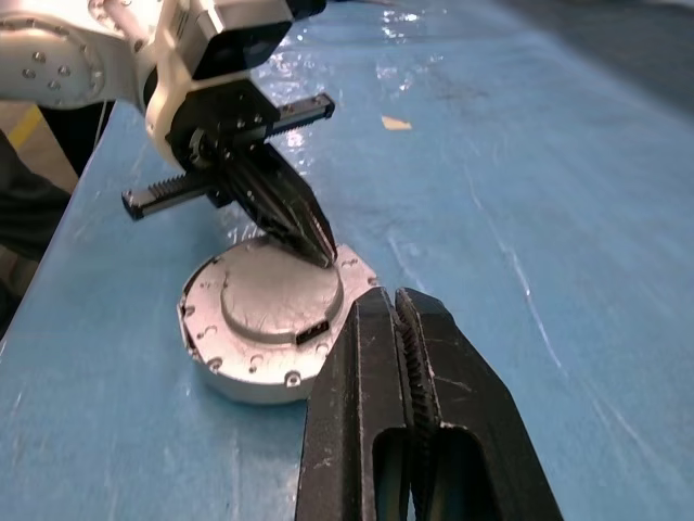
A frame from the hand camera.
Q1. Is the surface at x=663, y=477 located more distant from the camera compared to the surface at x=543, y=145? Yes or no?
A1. No.

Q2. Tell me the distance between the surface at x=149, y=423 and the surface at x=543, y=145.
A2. Approximately 36.2 centimeters.

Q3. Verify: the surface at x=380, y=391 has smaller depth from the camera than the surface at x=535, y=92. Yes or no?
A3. Yes.

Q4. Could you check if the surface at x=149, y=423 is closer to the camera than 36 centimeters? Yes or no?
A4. Yes.

